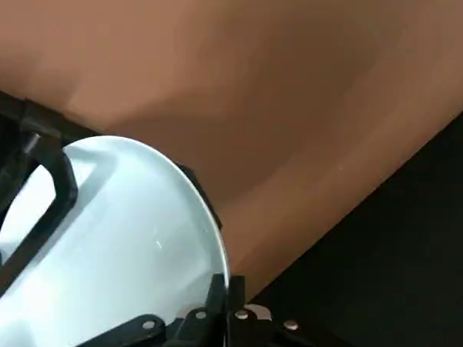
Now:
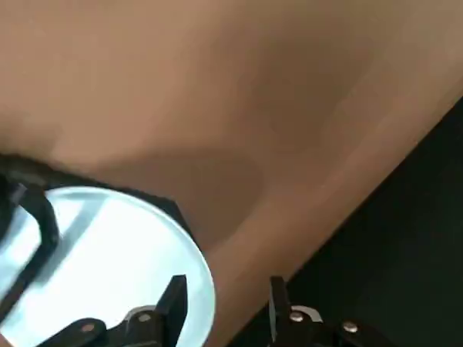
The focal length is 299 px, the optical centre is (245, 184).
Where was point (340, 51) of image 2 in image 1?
[379, 18]
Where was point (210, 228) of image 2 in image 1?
[223, 202]
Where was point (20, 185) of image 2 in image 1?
[34, 134]
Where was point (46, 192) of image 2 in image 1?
[63, 147]
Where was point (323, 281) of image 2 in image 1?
[328, 265]
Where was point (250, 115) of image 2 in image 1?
[278, 82]
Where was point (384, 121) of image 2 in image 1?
[410, 102]
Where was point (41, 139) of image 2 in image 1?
[56, 86]
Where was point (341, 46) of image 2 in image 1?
[381, 12]
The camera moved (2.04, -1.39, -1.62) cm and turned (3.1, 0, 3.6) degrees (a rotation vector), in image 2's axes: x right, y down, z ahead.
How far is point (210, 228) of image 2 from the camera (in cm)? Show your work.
In image 1: (223, 202)
Lens distortion: small
Without the rotation = (223, 202) rotated by (-3.1, 0, -3.6) degrees = (225, 220)
Shift in x = 225 - 210 = 15 px
Pixels from centre = 225 - 245 = -20 px
Depth = (focal length · move right - pixels from centre · move ahead) / shift = (299 · 2.04 - (-20) · (-1.62)) / 15 = (609.96 - 32.4) / 15 = 577.56 / 15 = 38.5 cm
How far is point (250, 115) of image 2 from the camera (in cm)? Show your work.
In image 1: (278, 82)
Lens distortion: small
Without the rotation = (278, 82) rotated by (-3.1, 0, -3.6) degrees = (272, 98)
Shift in x = 272 - 250 = 22 px
Pixels from centre = 272 - 245 = 27 px
Depth = (focal length · move right - pixels from centre · move ahead) / shift = (299 · 2.04 - 27 · (-1.62)) / 22 = (609.96 - (-43.74)) / 22 = 653.7 / 22 = 29.7 cm
